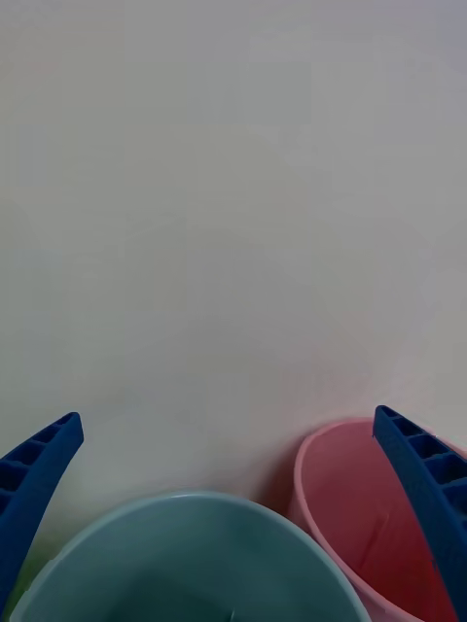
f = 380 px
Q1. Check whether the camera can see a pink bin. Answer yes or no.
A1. yes

